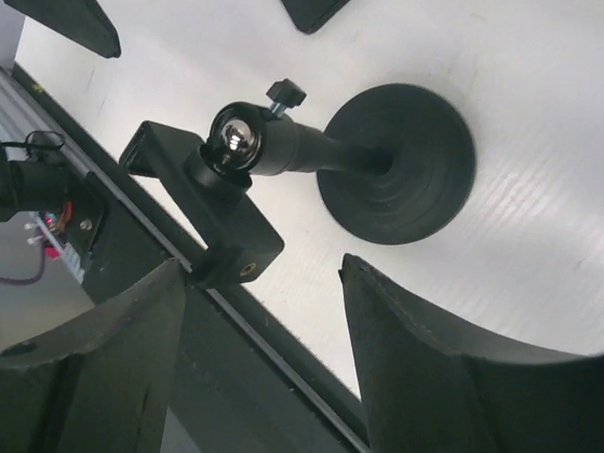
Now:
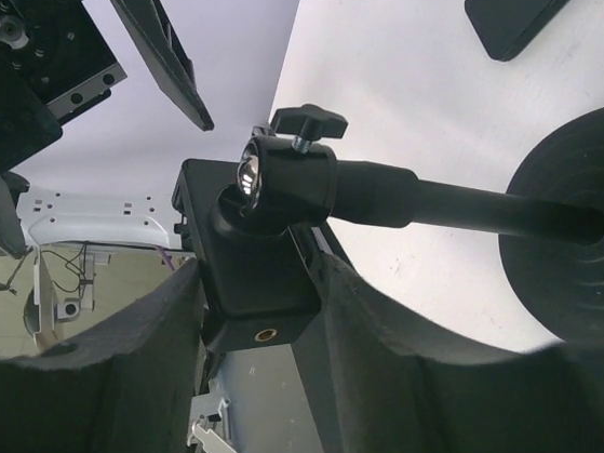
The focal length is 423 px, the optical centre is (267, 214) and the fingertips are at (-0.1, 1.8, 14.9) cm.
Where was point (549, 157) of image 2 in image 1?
[355, 113]
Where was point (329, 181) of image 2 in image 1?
[295, 140]
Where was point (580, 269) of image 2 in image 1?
[375, 188]
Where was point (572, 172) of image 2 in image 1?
[368, 123]
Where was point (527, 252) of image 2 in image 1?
[340, 180]
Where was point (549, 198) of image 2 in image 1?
[358, 143]
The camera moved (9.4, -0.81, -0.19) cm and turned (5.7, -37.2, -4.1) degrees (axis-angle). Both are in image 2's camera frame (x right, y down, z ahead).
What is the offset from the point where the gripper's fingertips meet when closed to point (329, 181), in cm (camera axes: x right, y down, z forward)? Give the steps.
Same point in image 1: (295, 140)
Lens distortion: small
Corrected for the turn = (295, 140) rotated by (-5.7, 37.2, 4.1) degrees = (637, 183)
Shift in x = 637 − 329 = 308 px
Pixels from centre = 637 − 267 = 370 px
Depth = (focal length × move right − pixels from centre × move ahead) ÷ shift = (423 × 9.4 − 370 × (-0.19)) ÷ 308 = (3976.2 − (-70.3)) ÷ 308 = 4046.5 ÷ 308 = 13.1 cm
Right of the camera = (x − centre x) × depth ÷ focal length = (329 − 267) × 13.1 ÷ 423 = 1.9 cm
Down from the camera = (y − centre y) × depth ÷ focal length = (181 − 214) × 13.1 ÷ 423 = -1.0 cm
Offset = (right, down, depth) − fingertips = (1.9, -1.0, 13.1) − (-0.1, 1.8, 14.9) = (2.0, -2.8, -1.8) cm
Between the fingers? no
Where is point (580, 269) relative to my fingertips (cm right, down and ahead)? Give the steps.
Same point in image 1: (375, 188)
Lens distortion: small
Corrected for the turn = (375, 188) rotated by (-5.7, 37.2, 4.1) degrees = (800, 255)
Shift in x = 800 − 580 = 220 px
Pixels from centre = 800 − 267 = 533 px
Depth = (focal length × move right − pixels from centre × move ahead) ÷ shift = (423 × 9.4 − 533 × (-0.19)) ÷ 220 = (3976.2 − (-101.27)) ÷ 220 = 4077.47 ÷ 220 = 18.5 cm
Right of the camera ≈ 13.9 cm
Down from the camera ≈ 2.5 cm
Offset = (right, down, depth) − fingertips = (13.9, 2.5, 18.5) − (-0.1, 1.8, 14.9) = (14.0, 0.7, 3.6) cm
Between the fingers? no
